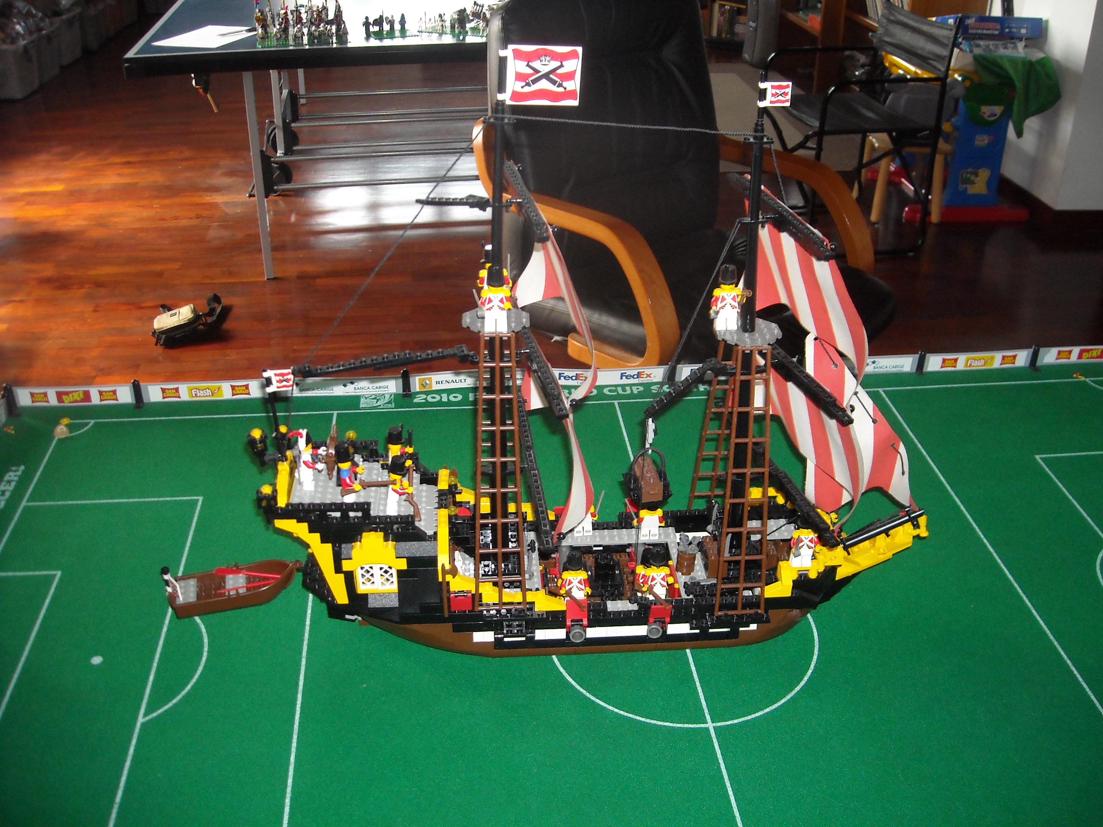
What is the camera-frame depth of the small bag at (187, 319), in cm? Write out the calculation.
Edges: (153, 325), (223, 311)
Real size parallel to the image plane ~ 19.7 cm
Size in pixels = sqrt((223 - 153)**2 + (325 - 311)**2) = 71 px
Focal length ~ 1110 px
Distance = focal length * real size / size in pixels = 1110 * 19.7 / 71 = 308.0 cm
